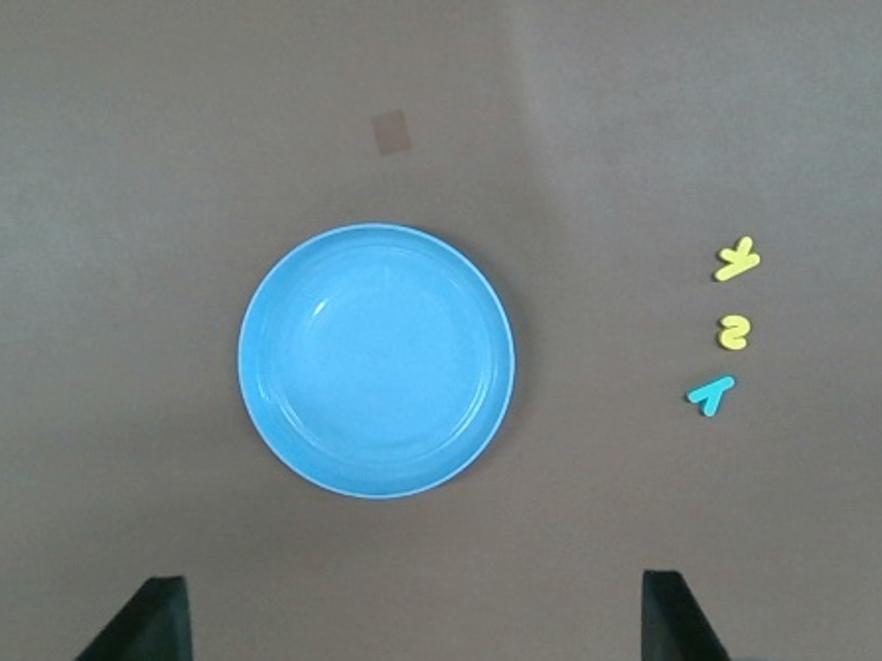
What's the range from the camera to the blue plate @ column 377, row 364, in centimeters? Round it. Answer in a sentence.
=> From where the picture was taken, the blue plate @ column 377, row 364 is about 57 cm away.
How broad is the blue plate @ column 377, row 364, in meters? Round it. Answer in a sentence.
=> The blue plate @ column 377, row 364 is approximately 0.20 m in width.
